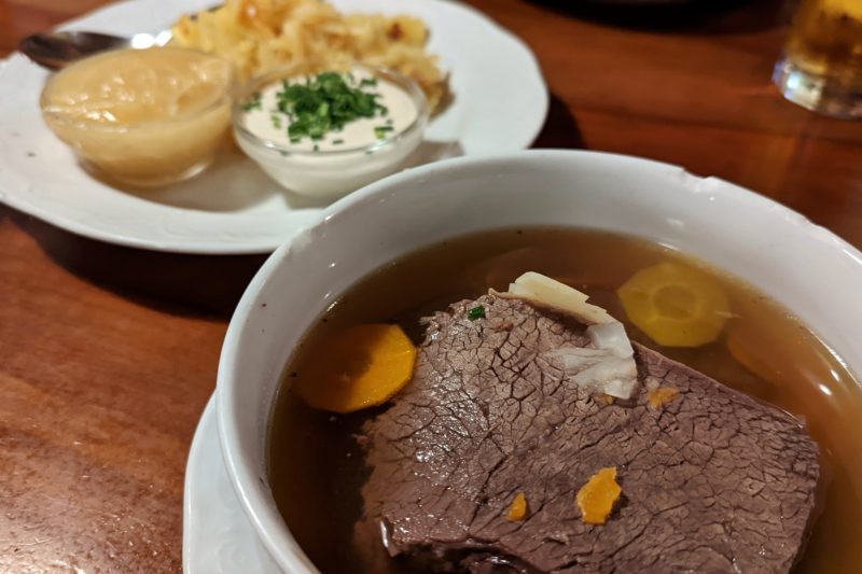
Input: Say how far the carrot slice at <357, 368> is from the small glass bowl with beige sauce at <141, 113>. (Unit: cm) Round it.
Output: about 16 centimetres
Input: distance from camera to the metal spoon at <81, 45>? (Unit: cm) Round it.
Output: about 44 centimetres
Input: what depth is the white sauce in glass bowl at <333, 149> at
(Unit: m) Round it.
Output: about 0.39 metres
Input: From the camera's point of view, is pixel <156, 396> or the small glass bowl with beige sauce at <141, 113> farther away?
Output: the small glass bowl with beige sauce at <141, 113>
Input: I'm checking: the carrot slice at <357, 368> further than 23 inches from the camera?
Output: no
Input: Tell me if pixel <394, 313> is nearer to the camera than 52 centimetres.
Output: yes
